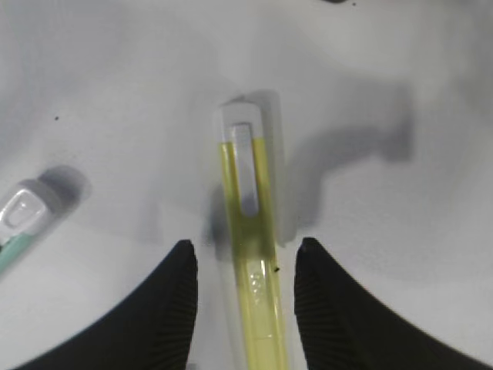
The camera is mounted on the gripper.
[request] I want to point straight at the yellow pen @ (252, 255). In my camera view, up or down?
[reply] down
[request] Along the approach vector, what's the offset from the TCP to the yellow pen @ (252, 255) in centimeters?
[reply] 1.2 centimetres
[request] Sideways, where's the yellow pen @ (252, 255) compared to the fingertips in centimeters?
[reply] 0.3 centimetres right
